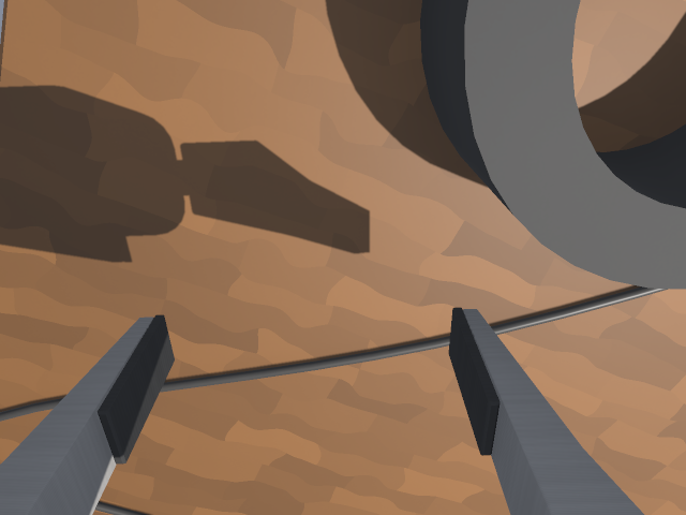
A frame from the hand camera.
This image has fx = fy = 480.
I want to know how far the surface at (307, 162) is from the surface at (519, 238).
[1] 5.7 inches [2] 8.0 inches [3] 2.9 inches [4] 4.1 inches
3
Depth comparison between the surface at (173, 416) and the surface at (355, 202): which is farther?
[1] the surface at (173, 416) [2] the surface at (355, 202)
1
What's the depth of the surface at (519, 238) in this frame?
[1] 9.9 inches [2] 6.2 inches
2
I'd like the distance from the camera to the surface at (307, 162).
[1] 1.2 inches [2] 5.7 inches [3] 12.5 inches [4] 2.6 inches
2
